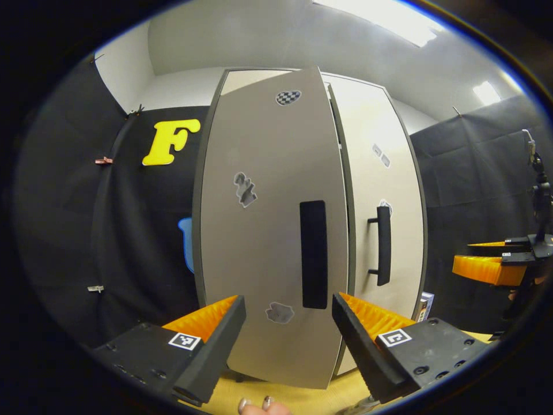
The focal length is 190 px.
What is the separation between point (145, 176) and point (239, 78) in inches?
27.65

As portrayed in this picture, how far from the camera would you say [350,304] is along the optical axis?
11.6 centimetres

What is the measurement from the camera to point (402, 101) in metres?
1.589

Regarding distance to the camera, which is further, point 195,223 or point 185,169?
point 185,169

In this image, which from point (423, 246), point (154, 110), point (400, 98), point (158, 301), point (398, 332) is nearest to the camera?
point (398, 332)

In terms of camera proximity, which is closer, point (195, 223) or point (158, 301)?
point (195, 223)

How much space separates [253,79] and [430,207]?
3.966 ft

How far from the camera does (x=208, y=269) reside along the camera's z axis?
0.341m

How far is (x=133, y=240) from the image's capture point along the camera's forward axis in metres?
0.696

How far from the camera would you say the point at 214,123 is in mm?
387

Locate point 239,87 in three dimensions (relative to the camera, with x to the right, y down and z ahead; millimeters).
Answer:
(-111, -388, 413)

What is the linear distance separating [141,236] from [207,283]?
0.646 m

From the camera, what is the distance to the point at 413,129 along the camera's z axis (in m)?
1.490

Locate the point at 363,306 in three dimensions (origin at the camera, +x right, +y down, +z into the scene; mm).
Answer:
(63, 83, 107)

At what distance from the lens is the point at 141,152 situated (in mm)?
757

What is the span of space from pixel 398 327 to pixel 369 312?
0.029m

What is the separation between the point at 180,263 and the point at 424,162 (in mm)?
1618

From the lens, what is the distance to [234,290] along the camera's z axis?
0.307 metres

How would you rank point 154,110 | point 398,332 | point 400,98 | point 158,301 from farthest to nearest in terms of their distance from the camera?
point 400,98
point 154,110
point 158,301
point 398,332

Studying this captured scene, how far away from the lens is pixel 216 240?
0.337m

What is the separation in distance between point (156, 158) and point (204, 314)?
98.6 cm

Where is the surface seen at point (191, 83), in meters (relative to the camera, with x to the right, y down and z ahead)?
(-0.680, -1.093, 1.012)
